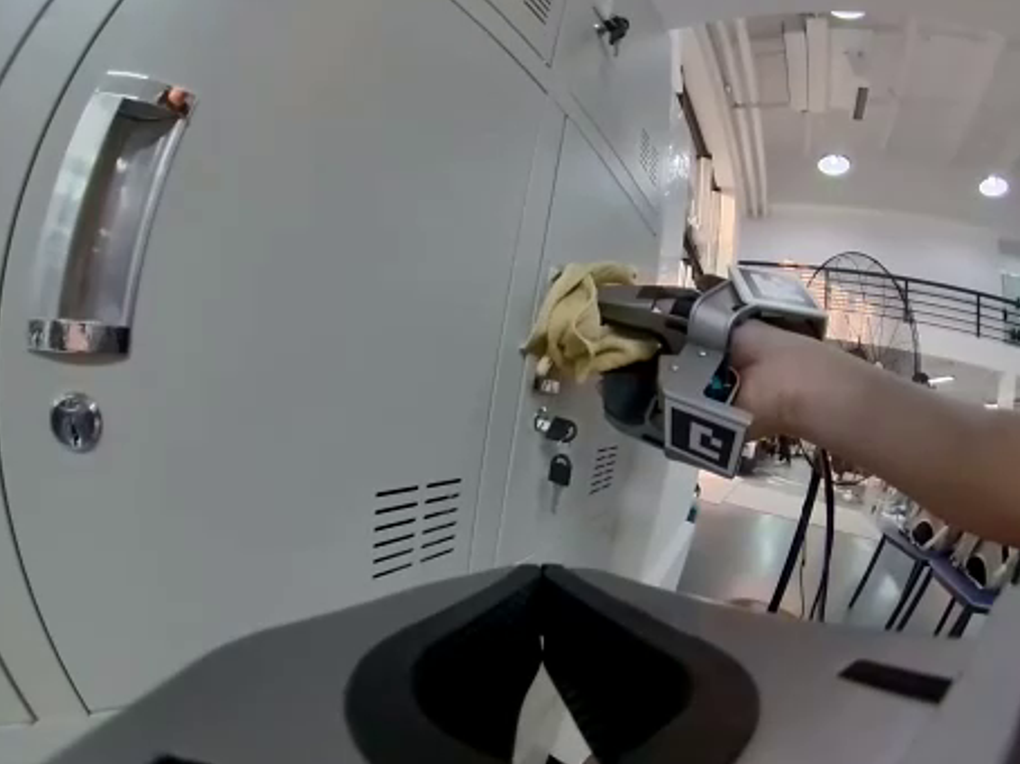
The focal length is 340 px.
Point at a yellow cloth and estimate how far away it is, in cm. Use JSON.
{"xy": [574, 340], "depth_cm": 25.8}
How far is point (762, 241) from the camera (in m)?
5.326
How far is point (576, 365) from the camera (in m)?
0.272
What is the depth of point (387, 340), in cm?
17.4
